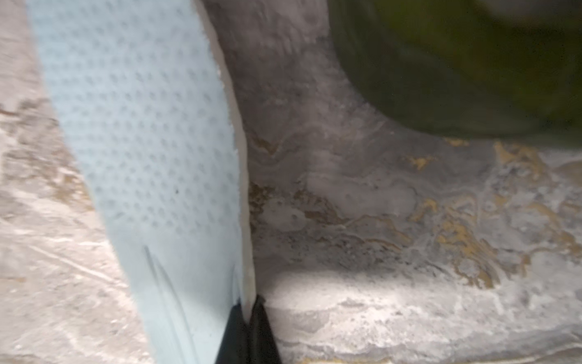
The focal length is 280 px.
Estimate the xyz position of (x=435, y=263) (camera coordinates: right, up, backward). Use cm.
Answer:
(5.3, -2.8, -11.5)

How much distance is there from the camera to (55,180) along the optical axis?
0.358ft

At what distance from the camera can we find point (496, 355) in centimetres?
12.7

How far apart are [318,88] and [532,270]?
98 mm

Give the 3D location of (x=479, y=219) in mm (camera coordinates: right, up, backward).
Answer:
(65, -12, -109)

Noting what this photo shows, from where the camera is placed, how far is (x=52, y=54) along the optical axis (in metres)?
0.089

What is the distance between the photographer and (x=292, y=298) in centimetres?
12.2

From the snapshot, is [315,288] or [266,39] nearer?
[266,39]

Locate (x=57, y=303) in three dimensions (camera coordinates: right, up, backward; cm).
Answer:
(-12.1, -5.9, -13.0)

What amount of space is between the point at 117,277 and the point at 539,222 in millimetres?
169

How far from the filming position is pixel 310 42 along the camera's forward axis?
0.091 m

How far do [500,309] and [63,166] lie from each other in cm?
18.4

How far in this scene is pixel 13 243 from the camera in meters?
0.120

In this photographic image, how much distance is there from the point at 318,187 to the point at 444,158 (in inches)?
1.69

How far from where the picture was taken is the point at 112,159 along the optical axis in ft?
0.331

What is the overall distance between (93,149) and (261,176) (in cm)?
6.9

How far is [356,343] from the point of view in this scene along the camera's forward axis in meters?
0.128

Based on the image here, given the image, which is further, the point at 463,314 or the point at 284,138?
the point at 463,314

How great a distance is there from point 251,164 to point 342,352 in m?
0.088

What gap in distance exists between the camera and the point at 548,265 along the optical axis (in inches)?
4.49

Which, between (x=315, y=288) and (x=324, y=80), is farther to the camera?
(x=315, y=288)
